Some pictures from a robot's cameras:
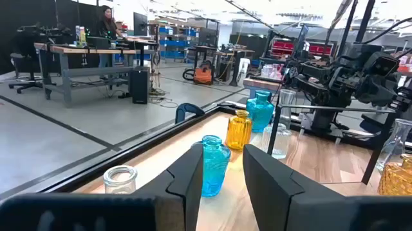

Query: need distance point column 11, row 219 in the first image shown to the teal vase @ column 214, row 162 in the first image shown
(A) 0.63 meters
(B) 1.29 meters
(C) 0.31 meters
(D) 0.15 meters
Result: C
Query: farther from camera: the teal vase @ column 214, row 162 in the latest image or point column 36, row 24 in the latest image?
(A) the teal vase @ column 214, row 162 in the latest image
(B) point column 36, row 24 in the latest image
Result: B
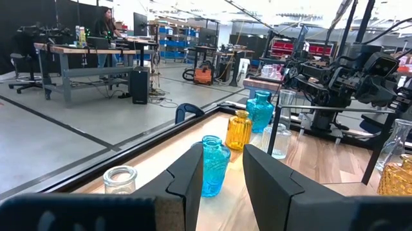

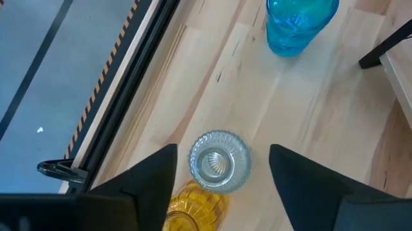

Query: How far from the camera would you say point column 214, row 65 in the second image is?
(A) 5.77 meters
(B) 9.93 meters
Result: A
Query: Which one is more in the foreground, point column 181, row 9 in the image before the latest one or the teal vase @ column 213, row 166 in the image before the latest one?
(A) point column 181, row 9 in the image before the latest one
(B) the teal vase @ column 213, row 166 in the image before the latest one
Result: B
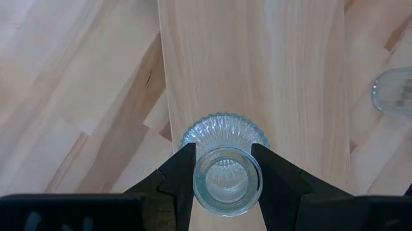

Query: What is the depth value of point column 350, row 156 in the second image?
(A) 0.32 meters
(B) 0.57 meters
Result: B
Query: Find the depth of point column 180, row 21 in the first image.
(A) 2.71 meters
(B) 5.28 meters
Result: B
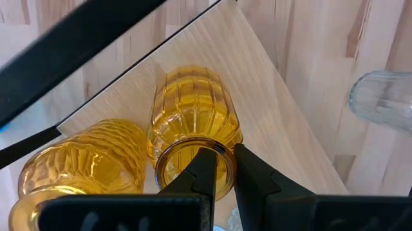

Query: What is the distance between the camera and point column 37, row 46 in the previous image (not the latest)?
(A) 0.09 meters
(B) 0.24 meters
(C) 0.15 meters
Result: B
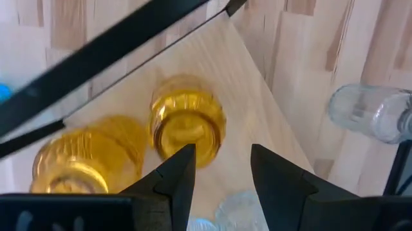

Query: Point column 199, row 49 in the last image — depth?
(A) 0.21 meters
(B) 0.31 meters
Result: A
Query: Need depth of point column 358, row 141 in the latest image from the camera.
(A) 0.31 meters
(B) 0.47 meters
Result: A
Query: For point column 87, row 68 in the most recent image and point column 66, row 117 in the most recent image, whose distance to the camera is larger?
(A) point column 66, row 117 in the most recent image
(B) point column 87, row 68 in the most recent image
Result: A
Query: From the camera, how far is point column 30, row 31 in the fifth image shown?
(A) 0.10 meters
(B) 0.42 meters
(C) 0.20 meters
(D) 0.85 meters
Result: C
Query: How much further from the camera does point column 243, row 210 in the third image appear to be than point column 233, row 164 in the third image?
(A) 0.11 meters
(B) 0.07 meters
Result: A
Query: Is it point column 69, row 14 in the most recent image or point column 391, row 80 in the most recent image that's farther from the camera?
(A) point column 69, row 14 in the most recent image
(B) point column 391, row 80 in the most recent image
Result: B
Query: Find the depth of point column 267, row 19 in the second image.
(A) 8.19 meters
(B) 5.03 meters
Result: B
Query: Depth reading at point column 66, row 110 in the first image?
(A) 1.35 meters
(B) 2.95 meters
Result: B
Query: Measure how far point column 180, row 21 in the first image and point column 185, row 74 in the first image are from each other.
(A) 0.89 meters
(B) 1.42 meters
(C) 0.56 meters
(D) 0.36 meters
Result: B
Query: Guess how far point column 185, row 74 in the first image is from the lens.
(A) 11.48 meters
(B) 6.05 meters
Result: B
